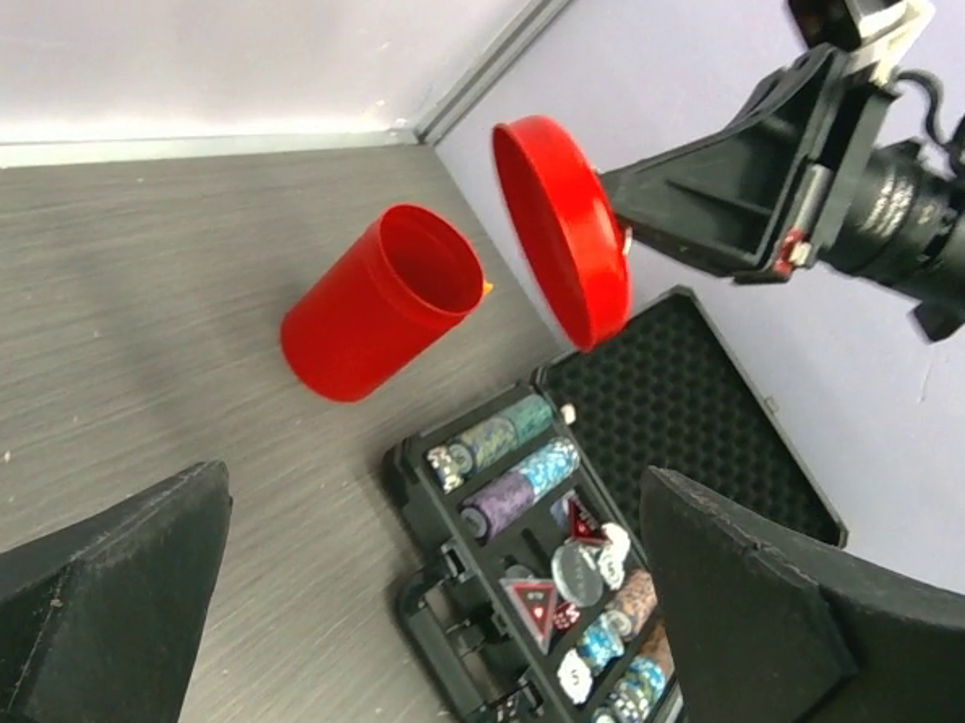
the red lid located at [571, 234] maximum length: 0.095 m.
